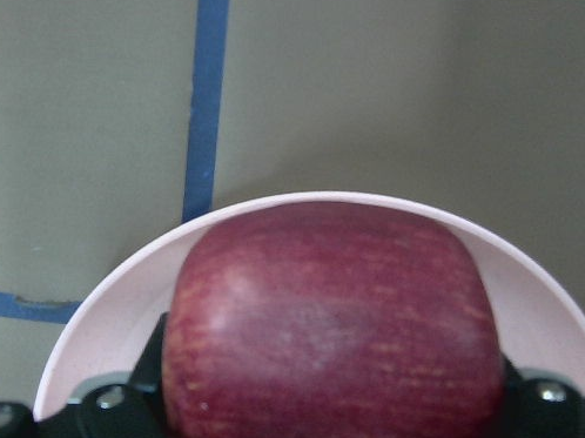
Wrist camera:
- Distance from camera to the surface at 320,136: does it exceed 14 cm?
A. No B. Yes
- B.
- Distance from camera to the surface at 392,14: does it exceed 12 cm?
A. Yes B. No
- A.
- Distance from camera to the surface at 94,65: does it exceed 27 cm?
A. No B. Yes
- A.
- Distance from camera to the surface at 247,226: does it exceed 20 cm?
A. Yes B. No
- B.
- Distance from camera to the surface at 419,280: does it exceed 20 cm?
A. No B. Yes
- A.
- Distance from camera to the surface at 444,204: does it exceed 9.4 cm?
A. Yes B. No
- A.
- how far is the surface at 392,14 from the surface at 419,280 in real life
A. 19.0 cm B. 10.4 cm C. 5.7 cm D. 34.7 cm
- B.
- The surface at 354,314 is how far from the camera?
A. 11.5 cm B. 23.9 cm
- A.
